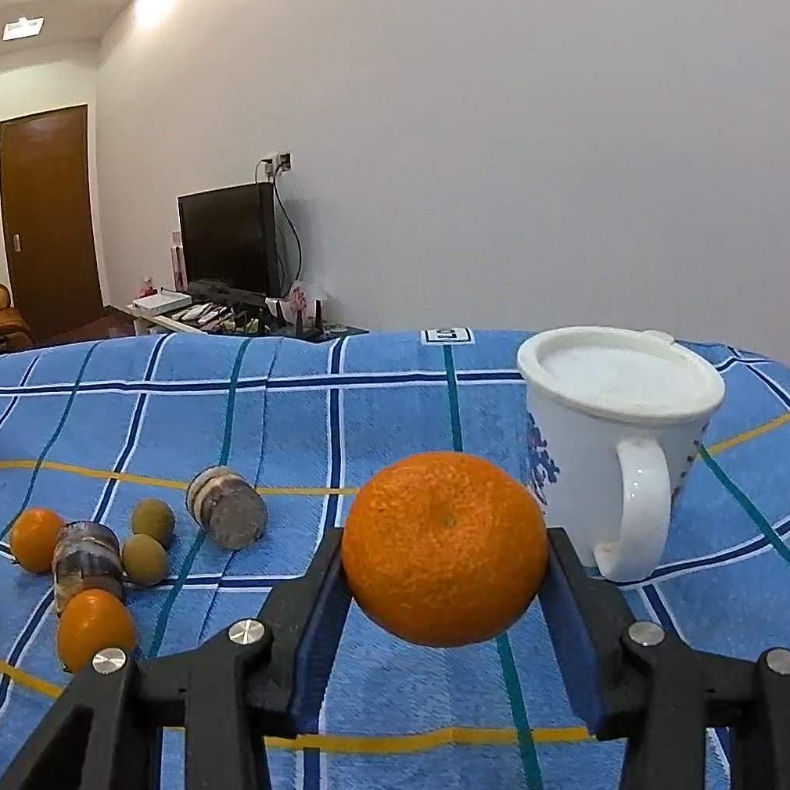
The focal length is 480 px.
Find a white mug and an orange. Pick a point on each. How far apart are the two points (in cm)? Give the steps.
White mug: pixel (621, 404), depth ≈ 17.6 cm
Orange: pixel (443, 542), depth ≈ 9.4 cm
Offset in the image plane ≈ 7.5 cm
Depth offset = 17.6 − 9.4 = 8.2 cm
Distance = √(offset in the image plane² + depth offset²) = √(7.5² + 8.2²) = 11.1 cm
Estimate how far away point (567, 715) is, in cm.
15.0
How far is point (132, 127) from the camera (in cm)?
229.0
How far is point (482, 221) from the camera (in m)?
1.205
